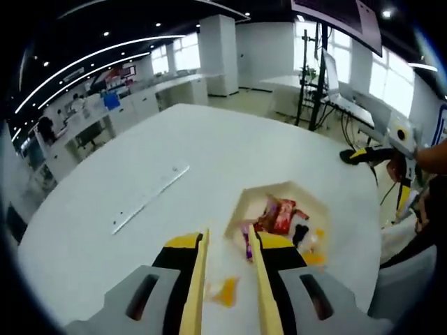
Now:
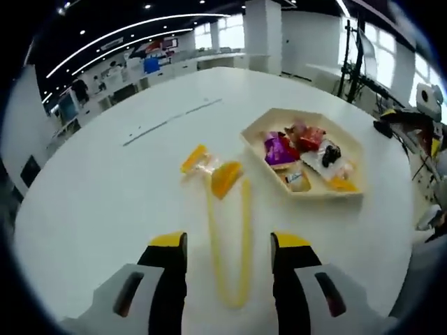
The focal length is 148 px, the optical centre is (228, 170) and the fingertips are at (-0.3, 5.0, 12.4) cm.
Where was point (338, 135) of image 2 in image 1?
[306, 201]
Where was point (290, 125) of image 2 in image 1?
[263, 208]
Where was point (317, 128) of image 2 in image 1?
[287, 201]
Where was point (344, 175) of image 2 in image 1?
[311, 248]
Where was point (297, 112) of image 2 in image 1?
[268, 187]
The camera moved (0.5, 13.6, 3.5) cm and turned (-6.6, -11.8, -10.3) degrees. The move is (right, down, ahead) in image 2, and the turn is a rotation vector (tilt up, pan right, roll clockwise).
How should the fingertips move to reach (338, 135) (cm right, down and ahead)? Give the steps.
Match in image 1: (306, 201)
Lens distortion: too large to triangulate
Depth by eye ≈ 22.0 cm
Right of the camera ≈ 21.0 cm
Down from the camera ≈ -6.8 cm
Offset = (right, down, depth) − fingertips = (21.0, -6.8, 22.0) − (-0.3, 5.0, 12.4) = (21.3, -11.8, 9.6) cm
Would closing now pinch that exact spot? no
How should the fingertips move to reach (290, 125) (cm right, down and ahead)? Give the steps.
Match in image 1: (263, 208)
Lens distortion: too large to triangulate
Depth by eye ≈ 26.3 cm
Right of the camera ≈ 12.1 cm
Down from the camera ≈ -8.8 cm
Offset = (right, down, depth) − fingertips = (12.1, -8.8, 26.3) − (-0.3, 5.0, 12.4) = (12.4, -13.8, 13.9) cm
Would closing now pinch that exact spot? no
